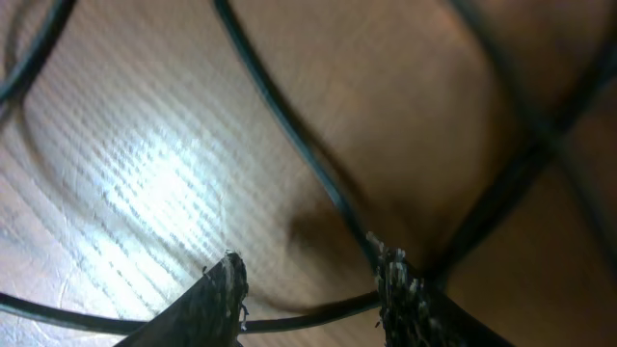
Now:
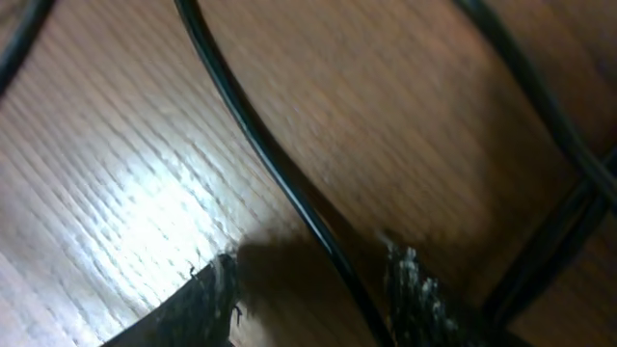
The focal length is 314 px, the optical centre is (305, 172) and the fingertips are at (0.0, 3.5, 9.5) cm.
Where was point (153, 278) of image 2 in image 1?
[181, 219]
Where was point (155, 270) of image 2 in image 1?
[183, 213]
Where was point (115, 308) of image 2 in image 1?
[149, 246]
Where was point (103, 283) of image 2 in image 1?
[139, 226]
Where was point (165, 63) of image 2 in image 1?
[186, 36]
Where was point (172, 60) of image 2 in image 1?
[190, 34]
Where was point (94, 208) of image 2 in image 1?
[129, 164]
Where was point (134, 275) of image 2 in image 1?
[165, 218]
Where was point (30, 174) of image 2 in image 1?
[71, 135]
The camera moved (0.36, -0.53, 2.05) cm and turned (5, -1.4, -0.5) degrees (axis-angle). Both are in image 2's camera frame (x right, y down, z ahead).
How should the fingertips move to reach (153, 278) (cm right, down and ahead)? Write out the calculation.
In image 1: (181, 219)
Lens distortion: small
With the camera's turn undone = (181, 219) rotated by (-5, 1.4, 0.5) degrees = (187, 246)
Parallax in x = 187 - 153 = 34 px
Pixels from centre = 187 - 305 = -118 px
Depth = (focal length · move right - pixels from centre · move ahead) / parallax = (314 · 0.36 - (-118) · 2.05) / 34 = (113.04 - (-241.9)) / 34 = 354.94 / 34 = 10.4 cm
Right of the camera = (x - centre x) · depth / focal length = (153 - 305) · 10.4 / 314 = -5.0 cm
Down from the camera = (y - centre y) · depth / focal length = (278 - 172) · 10.4 / 314 = 3.5 cm
Offset = (right, down, depth) - fingertips = (-5.0, 3.5, 10.4) - (0.0, 3.5, 9.5) = (-5.0, 0.0, 0.9) cm
Between the fingers? no
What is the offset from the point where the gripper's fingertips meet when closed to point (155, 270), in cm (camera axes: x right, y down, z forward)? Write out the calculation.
In image 1: (183, 213)
Lens distortion: small
With the camera's turn undone = (183, 213) rotated by (-5, 1.4, 0.5) degrees = (190, 240)
Parallax in x = 190 - 155 = 35 px
Pixels from centre = 190 - 305 = -115 px
Depth = (focal length · move right - pixels from centre · move ahead) / parallax = (314 · 0.36 - (-115) · 2.05) / 35 = (113.04 - (-235.75)) / 35 = 348.79 / 35 = 10.0 cm
Right of the camera = (x - centre x) · depth / focal length = (155 - 305) · 10.0 / 314 = -4.8 cm
Down from the camera = (y - centre y) · depth / focal length = (270 - 172) · 10.0 / 314 = 3.1 cm
Offset = (right, down, depth) - fingertips = (-4.8, 3.1, 10.0) - (0.0, 3.5, 9.5) = (-4.8, -0.4, 0.5) cm
Between the fingers? maybe
